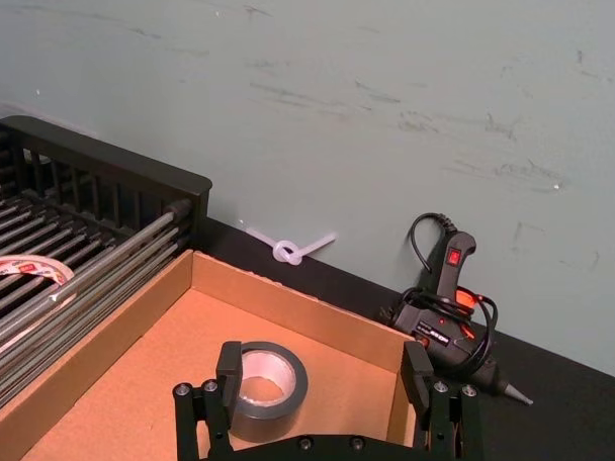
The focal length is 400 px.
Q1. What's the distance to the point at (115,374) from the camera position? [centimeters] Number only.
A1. 26.6

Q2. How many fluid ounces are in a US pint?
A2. A US pint contains 16 US fluid ounces.

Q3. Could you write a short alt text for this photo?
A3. A gripper reaches over a shallow cardboard box holding a roll of tape, with a glue gun and a metal rack nearby.

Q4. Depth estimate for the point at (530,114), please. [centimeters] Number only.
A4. 28.6

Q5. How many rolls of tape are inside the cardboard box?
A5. There is one roll of tape in the box.

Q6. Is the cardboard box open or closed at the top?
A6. Open at the top

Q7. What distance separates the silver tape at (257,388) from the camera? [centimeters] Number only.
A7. 27.8

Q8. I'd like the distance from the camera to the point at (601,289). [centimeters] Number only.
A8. 32.1

